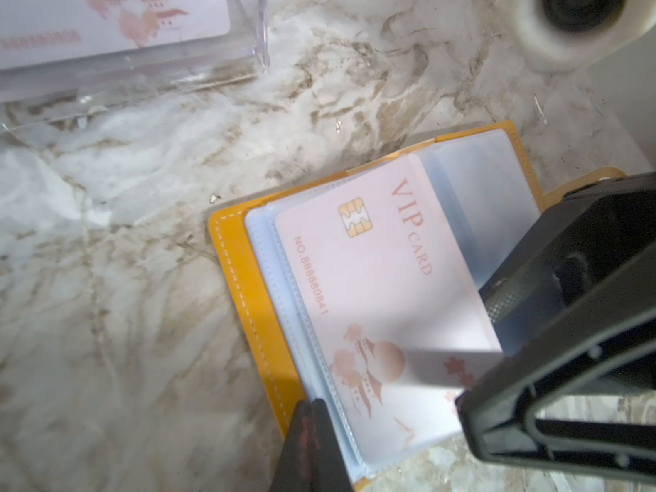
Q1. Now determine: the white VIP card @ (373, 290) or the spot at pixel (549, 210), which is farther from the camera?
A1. The spot at pixel (549, 210).

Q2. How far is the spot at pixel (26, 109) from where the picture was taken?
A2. 85 mm.

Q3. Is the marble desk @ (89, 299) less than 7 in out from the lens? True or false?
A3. True.

